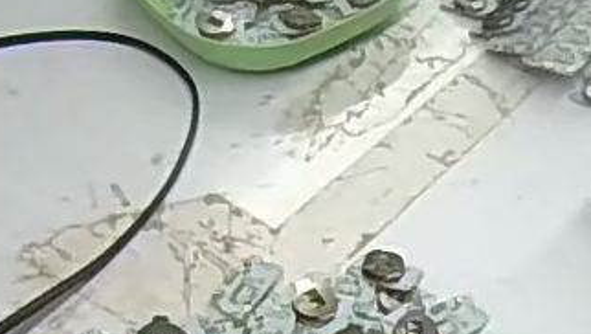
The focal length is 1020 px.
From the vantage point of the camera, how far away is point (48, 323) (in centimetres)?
41.4

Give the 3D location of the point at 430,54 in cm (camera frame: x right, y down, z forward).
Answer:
(7.0, -5.9, 52.6)

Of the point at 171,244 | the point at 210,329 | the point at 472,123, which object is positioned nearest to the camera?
the point at 210,329

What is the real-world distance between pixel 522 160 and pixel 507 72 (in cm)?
6.3

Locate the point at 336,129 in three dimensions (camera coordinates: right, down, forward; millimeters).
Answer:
(20, -18, 489)

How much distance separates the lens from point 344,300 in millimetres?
409

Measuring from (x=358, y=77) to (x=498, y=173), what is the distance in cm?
9.2

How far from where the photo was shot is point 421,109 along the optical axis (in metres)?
0.498

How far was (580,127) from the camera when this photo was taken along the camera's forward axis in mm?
483

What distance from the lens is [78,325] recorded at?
41.2 cm

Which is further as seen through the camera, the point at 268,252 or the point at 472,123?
the point at 472,123

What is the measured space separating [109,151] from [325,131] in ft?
0.331

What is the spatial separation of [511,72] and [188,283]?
0.666 feet

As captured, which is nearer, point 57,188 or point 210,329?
point 210,329

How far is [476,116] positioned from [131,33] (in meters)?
0.180

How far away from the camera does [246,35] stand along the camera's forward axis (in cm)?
52.2

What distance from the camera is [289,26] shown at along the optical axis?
1.718 feet

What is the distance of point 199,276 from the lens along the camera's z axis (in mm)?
427

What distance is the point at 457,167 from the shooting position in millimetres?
468

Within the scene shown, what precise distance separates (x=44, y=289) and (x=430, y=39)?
9.28 inches

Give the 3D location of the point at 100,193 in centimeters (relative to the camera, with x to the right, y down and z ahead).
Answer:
(-8.6, 1.2, 46.2)

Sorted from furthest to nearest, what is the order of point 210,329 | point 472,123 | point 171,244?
point 472,123
point 171,244
point 210,329

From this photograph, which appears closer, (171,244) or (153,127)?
(171,244)
